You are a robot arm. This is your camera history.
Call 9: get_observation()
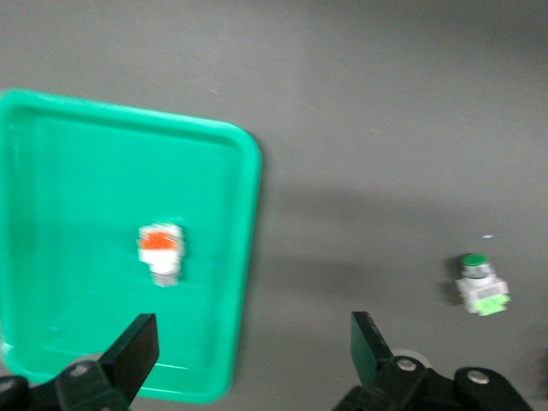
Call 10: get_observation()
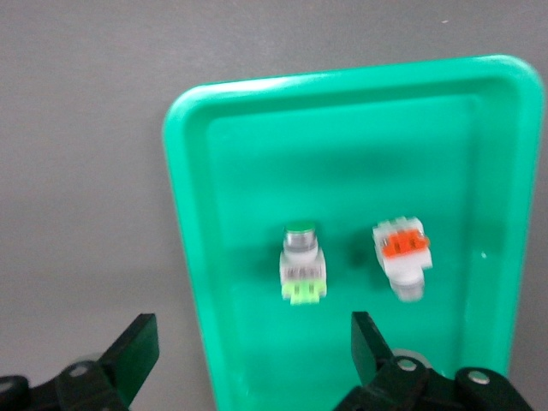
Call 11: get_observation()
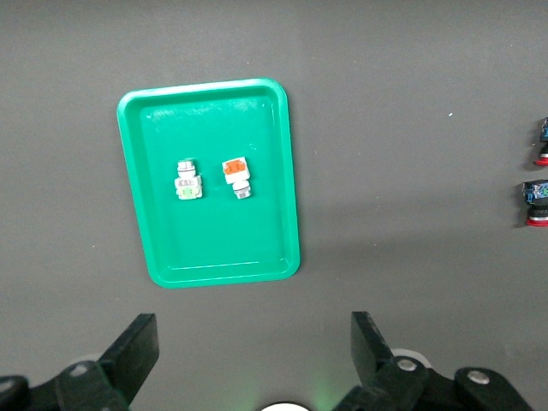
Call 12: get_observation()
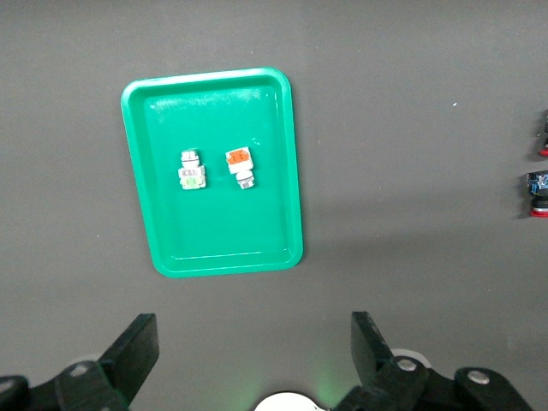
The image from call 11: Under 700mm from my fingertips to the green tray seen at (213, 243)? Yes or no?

Yes.

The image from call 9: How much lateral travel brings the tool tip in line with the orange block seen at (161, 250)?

The lateral offset of the orange block seen at (161, 250) from the gripper fingertips is 109mm left.

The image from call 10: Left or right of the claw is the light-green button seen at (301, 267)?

Measured against the claw, the light-green button seen at (301, 267) lies right.

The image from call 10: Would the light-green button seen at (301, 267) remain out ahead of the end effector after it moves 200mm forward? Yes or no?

No.

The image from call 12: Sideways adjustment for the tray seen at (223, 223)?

Taken left-right from the claw, the tray seen at (223, 223) is located 83mm left.

